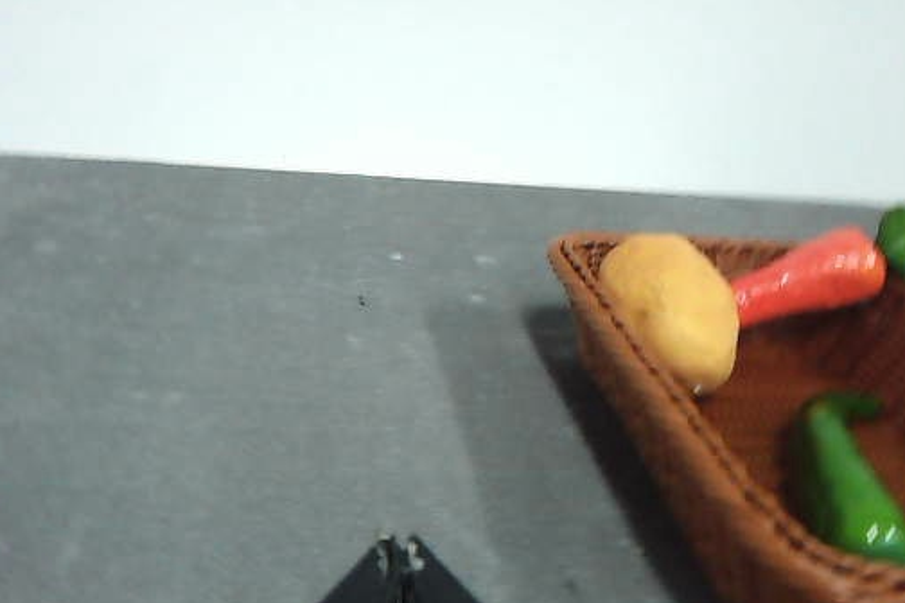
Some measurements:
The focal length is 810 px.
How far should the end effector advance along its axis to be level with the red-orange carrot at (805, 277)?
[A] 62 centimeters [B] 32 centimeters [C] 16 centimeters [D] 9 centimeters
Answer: [B]
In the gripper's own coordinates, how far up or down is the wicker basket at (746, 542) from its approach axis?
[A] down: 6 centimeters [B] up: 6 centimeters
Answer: [A]
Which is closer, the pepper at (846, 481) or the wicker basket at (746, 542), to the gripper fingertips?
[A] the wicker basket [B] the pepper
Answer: [A]
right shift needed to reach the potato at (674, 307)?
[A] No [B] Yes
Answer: [B]
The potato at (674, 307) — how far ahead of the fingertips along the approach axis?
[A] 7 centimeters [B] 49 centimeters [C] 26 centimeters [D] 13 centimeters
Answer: [C]
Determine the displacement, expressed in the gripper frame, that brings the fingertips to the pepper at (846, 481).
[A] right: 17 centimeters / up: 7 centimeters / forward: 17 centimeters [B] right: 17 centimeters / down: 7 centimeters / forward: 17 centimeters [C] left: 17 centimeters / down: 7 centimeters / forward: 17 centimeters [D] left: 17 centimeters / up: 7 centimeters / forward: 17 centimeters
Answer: [B]
